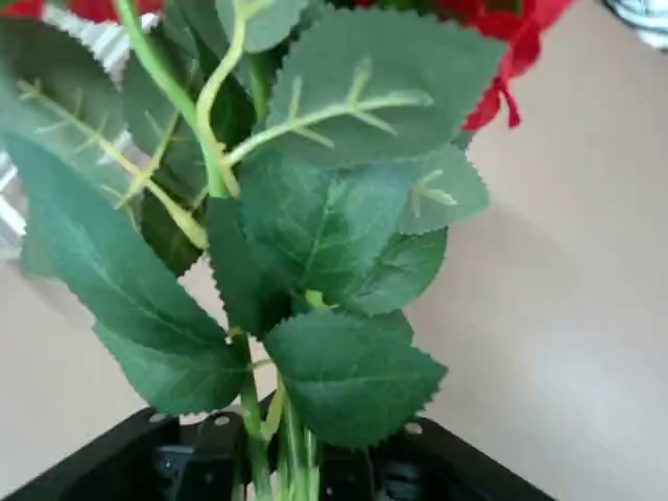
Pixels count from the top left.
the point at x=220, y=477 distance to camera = 80 mm
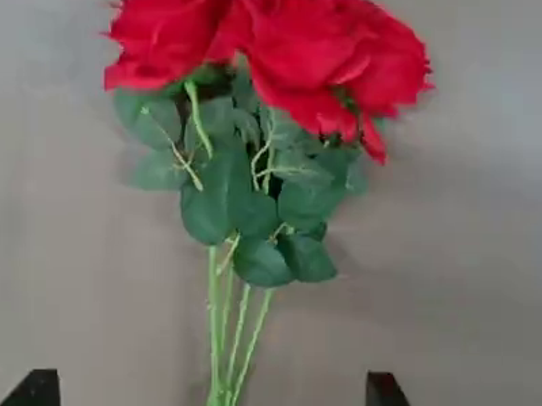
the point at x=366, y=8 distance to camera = 324 mm
